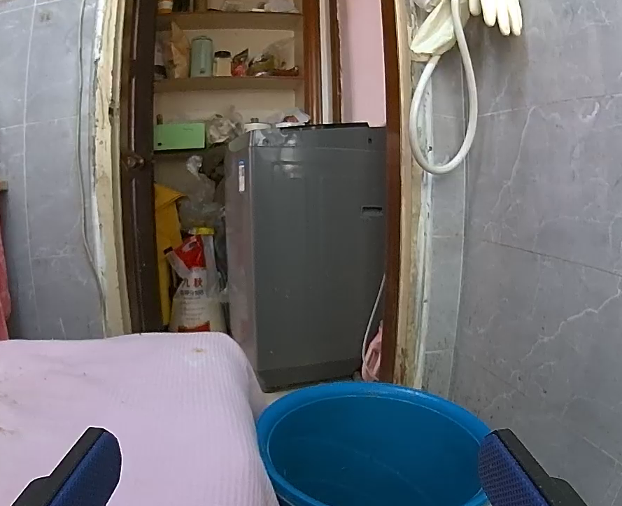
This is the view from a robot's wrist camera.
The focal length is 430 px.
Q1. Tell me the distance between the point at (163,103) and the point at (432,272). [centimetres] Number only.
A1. 164.7

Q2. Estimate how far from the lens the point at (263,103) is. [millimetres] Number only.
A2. 2172

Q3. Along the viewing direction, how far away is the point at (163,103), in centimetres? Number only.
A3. 201.6

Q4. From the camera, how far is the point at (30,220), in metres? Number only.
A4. 0.782

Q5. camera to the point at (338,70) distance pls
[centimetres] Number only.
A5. 195.5

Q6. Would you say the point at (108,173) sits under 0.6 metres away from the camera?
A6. Nope

